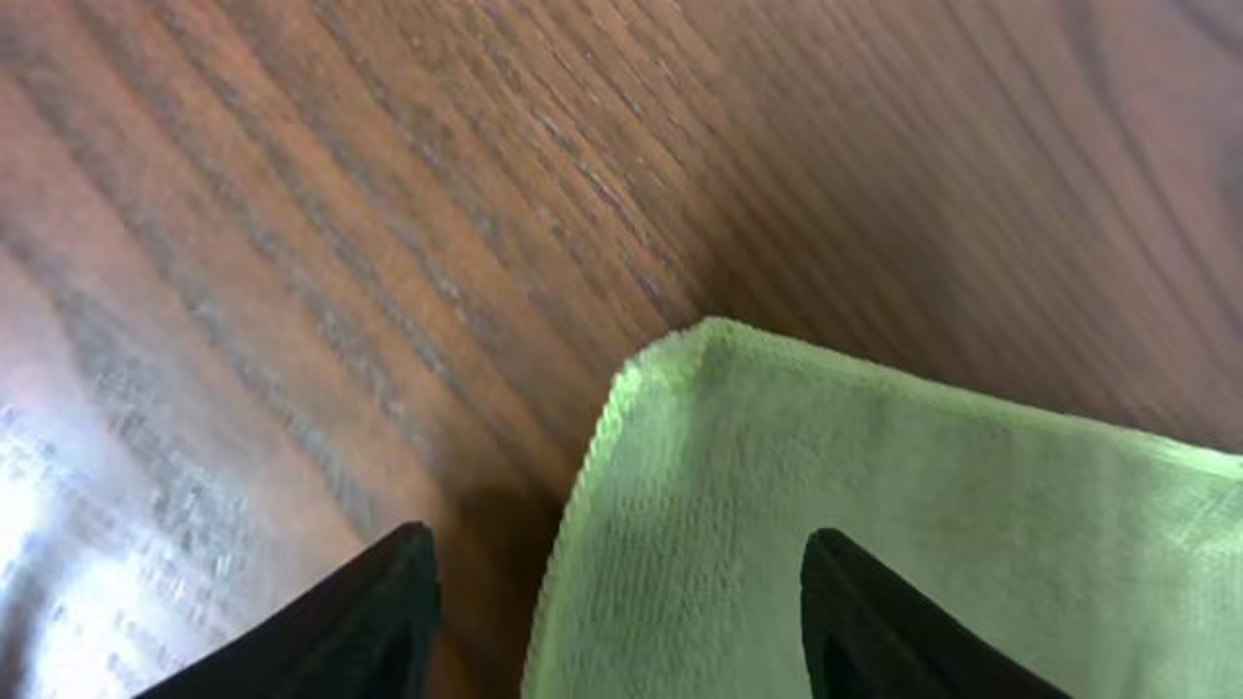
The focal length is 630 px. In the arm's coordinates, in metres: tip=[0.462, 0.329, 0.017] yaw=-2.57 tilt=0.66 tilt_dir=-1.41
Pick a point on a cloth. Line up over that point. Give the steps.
Cloth: at (1055, 521)
Spot straight below the gripper: (583, 557)
Error right in the picture: about 0.115 m
Error up in the picture: about 0.002 m
Picture right, in the arm's axes = (cos(yaw), sin(yaw)) = (cos(-2.57), sin(-2.57)) = (-0.841, -0.541)
Picture up, in the arm's axes = (-sin(yaw), cos(yaw)) = (0.541, -0.841)
Move = error right * picture right + error up * picture up = 0.115 * (-0.841, -0.541) + 0.002 * (0.541, -0.841) = (-0.096, -0.064) m
New position = tip + move = (0.462, 0.329) + (-0.096, -0.064) = (0.366, 0.265) m
Length of the move = sqrt((-0.096)^2 + (-0.064)^2) = 0.115 m
Already lined up (within 0.02 m)? 0.115 >= 0.02, so no
